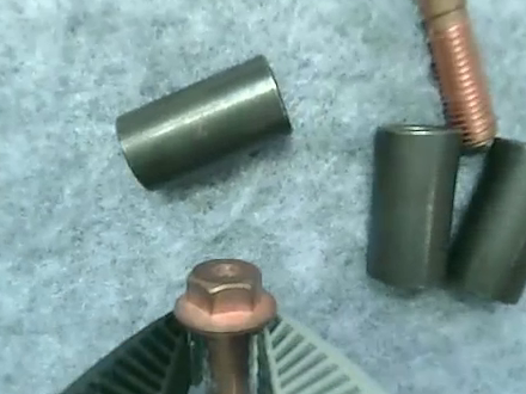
> i need the depth for the bolt at (224, 302)
4.2 inches
> What would you say the width of the lone sleeve at (203, 121) is?
0.6 inches
> Roughly how long would you say the lone sleeve at (203, 121) is?
1.3 inches
> What's the depth to the lone sleeve at (203, 121)?
4.3 inches
